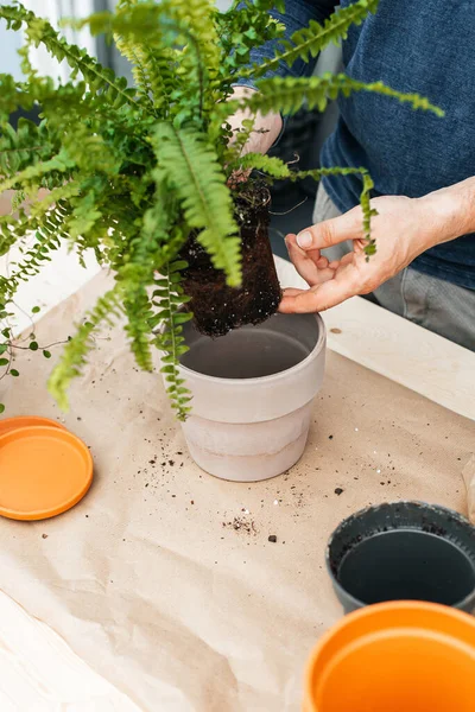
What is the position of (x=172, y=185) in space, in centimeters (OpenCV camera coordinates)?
(-7, -17, 74)

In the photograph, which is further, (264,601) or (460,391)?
(460,391)

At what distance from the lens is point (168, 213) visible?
2.49 ft

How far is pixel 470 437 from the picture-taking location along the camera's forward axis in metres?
1.14

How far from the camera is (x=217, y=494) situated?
1077 millimetres

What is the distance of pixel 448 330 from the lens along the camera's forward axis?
1487 millimetres

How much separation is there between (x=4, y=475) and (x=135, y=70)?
24.1 inches

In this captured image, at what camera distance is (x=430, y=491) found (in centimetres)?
106

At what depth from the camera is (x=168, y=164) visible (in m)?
0.67

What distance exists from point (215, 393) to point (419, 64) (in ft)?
2.21

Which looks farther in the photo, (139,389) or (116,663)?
(139,389)

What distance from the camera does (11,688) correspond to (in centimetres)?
83

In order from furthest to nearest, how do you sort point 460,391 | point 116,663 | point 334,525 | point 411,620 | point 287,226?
1. point 287,226
2. point 460,391
3. point 334,525
4. point 116,663
5. point 411,620

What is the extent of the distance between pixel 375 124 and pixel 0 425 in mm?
823

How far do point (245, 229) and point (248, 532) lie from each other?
1.38 feet

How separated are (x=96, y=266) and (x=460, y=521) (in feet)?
3.15

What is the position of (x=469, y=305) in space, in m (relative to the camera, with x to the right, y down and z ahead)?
(0.46, -0.10, 1.42)

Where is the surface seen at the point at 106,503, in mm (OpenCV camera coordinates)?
(-192, 216, 1057)

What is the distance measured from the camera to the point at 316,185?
9.59ft

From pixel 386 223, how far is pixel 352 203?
17.6 inches

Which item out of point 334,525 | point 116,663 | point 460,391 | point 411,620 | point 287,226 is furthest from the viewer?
point 287,226

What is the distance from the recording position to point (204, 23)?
0.73 metres
